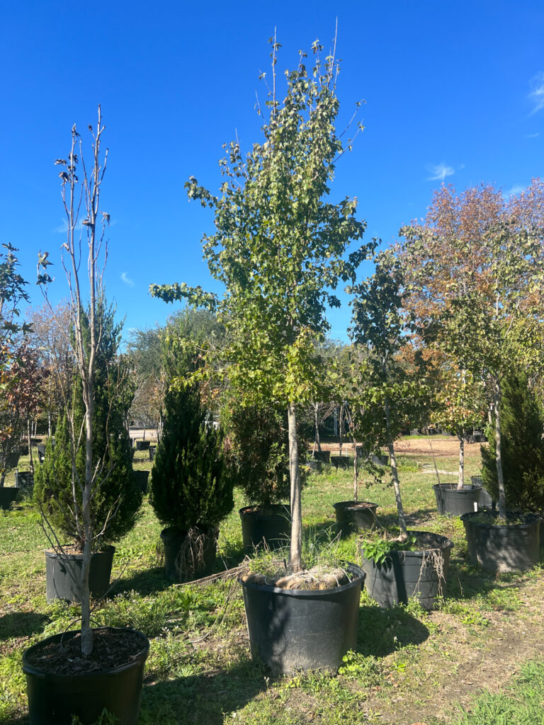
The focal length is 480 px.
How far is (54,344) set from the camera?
3166 millimetres

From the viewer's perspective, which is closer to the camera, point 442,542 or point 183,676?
point 183,676

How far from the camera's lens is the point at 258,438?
7570 millimetres

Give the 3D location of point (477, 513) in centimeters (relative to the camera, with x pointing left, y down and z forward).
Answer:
(-296, 218, 697)

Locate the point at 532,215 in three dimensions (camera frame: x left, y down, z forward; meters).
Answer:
(-10.69, -6.03, 19.88)

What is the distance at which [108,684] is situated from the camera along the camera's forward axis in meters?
2.82

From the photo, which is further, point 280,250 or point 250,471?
point 250,471

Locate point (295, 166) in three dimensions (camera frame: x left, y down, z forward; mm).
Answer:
(-244, -2018, 4988)

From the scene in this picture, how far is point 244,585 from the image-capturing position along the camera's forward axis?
414cm

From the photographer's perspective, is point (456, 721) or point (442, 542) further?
point (442, 542)

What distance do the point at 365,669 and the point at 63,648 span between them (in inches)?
88.4

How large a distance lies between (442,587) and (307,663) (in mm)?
2136

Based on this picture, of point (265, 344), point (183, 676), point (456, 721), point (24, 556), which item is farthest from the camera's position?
point (24, 556)

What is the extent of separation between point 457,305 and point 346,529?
4.07 metres

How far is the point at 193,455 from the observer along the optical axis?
21.4 ft

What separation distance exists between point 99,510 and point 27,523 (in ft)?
15.6

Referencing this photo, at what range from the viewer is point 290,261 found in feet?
15.4

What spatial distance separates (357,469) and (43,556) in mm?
5630

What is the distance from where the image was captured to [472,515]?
6945mm

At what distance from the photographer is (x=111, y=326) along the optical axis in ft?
21.3

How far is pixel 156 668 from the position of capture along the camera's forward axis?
3869 mm

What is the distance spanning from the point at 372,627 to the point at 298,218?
4.02m

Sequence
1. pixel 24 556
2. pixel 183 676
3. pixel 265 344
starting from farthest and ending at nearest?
pixel 24 556 → pixel 265 344 → pixel 183 676
